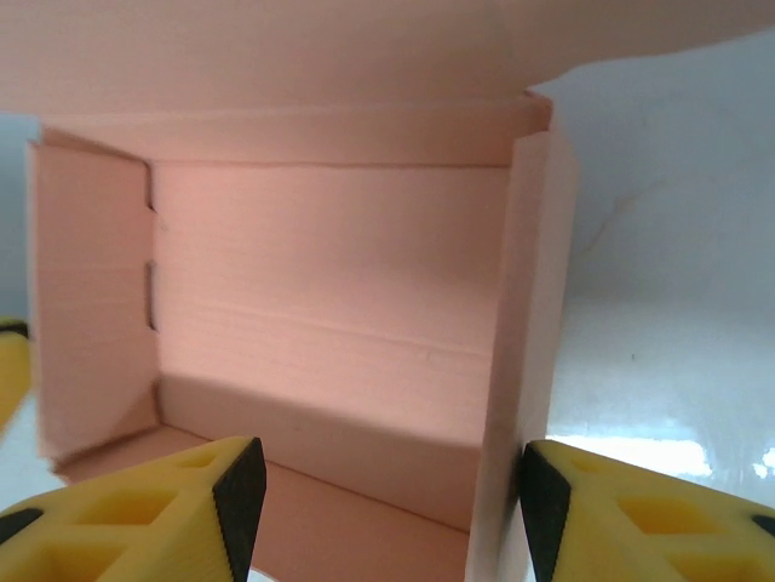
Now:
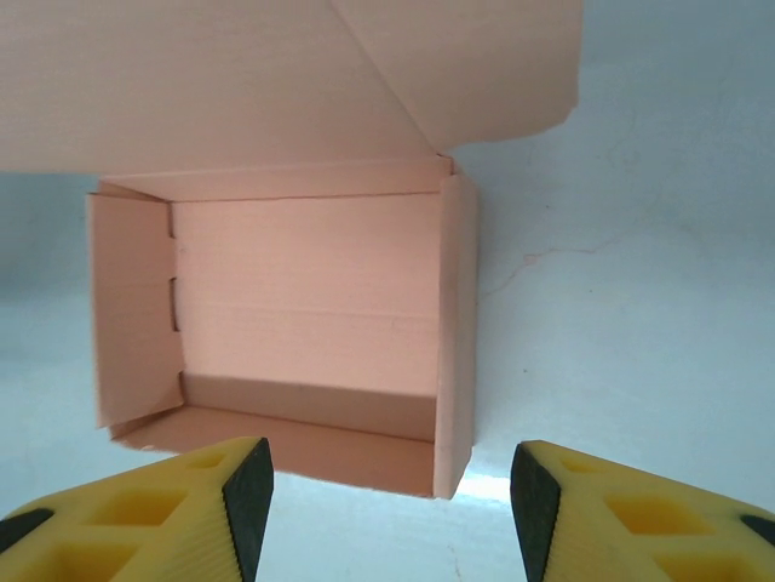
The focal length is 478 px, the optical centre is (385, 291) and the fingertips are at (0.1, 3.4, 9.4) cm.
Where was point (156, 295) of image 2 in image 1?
[126, 283]
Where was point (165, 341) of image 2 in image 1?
[135, 343]
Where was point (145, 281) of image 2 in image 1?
[112, 265]
